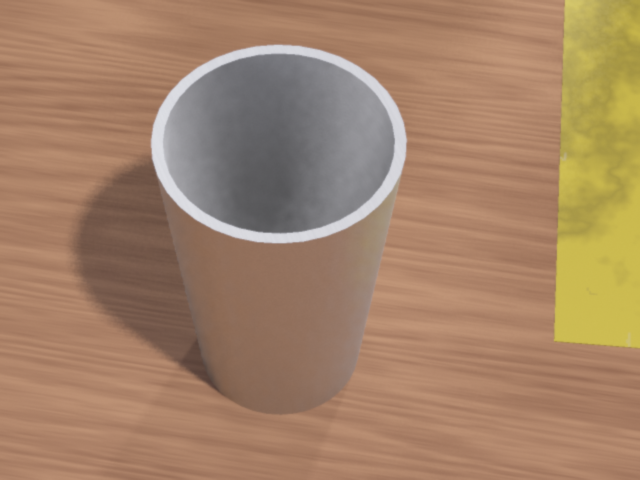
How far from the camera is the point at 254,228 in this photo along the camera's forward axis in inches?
25.29

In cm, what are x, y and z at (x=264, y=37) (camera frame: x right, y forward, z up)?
(-1.8, 72.8, 6.7)

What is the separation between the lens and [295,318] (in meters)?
0.590

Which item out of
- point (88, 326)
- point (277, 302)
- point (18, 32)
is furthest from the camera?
point (18, 32)

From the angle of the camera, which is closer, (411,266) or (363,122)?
(363,122)

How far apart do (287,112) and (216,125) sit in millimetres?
20

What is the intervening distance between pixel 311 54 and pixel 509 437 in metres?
0.130

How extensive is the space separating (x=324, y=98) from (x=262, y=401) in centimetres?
9.3

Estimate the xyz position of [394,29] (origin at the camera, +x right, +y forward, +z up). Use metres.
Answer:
(0.025, 0.730, 0.070)

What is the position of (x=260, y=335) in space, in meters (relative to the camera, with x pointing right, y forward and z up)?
(-0.016, 0.599, -0.026)

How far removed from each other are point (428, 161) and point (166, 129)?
0.140 m

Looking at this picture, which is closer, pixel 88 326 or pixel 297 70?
pixel 297 70

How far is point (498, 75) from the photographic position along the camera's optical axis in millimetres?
719

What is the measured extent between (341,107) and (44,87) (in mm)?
149

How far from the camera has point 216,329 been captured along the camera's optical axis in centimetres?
60.7

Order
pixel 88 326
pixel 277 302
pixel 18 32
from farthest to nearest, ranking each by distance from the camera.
1. pixel 18 32
2. pixel 88 326
3. pixel 277 302

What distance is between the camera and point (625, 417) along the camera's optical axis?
641 millimetres

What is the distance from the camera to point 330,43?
0.726m

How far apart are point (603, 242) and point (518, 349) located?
49 millimetres

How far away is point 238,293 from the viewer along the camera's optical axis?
22.89 inches

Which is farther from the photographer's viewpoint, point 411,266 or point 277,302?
point 411,266

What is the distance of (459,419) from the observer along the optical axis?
640mm

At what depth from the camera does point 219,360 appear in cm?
62.4
